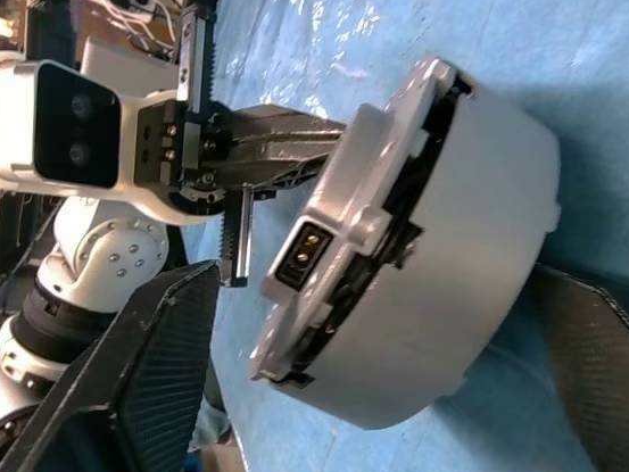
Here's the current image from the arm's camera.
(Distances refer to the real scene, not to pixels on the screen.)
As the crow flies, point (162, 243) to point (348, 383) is 7.8 inches.
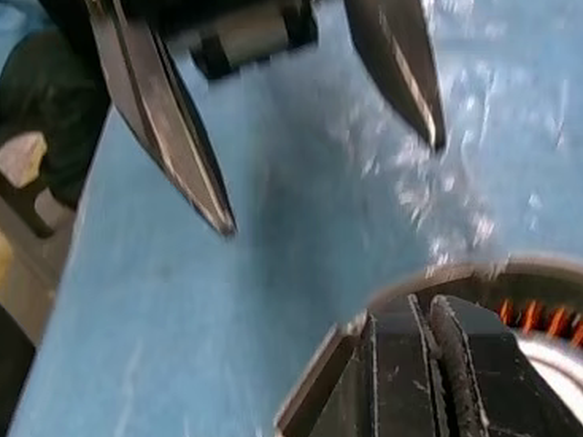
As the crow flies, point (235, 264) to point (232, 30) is 3.2 inches.
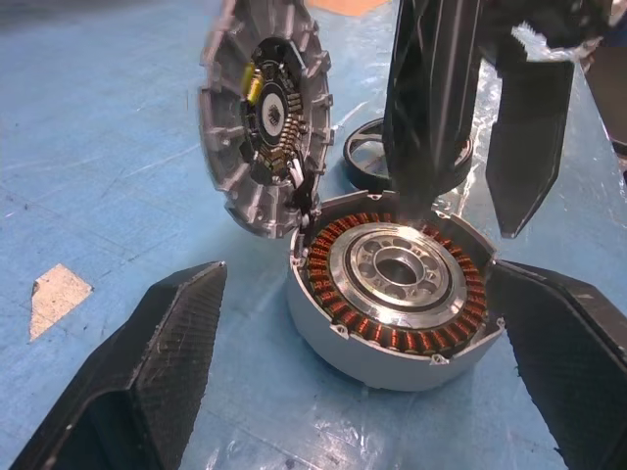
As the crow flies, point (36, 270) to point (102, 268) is 1.0 inches.
